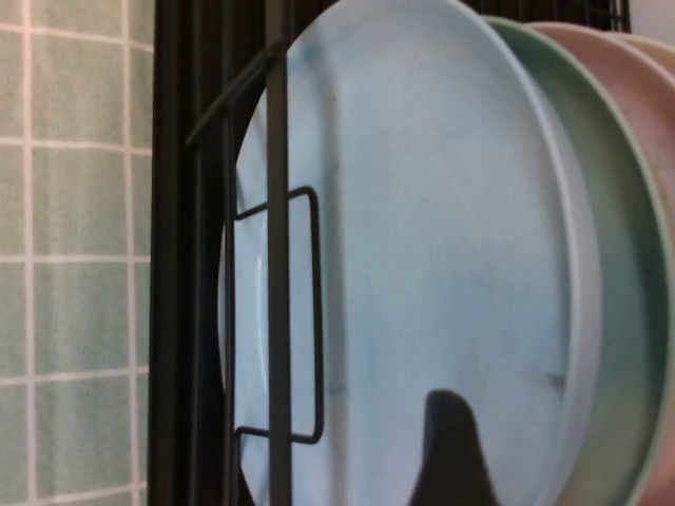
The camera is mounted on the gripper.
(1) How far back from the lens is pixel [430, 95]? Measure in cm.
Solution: roughly 17 centimeters
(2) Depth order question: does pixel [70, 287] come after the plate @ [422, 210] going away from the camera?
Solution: yes
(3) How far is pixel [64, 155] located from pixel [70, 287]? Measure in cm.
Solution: roughly 6 centimeters
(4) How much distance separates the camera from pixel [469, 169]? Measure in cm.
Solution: roughly 17 centimeters
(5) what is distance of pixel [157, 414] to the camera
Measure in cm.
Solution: roughly 26 centimeters
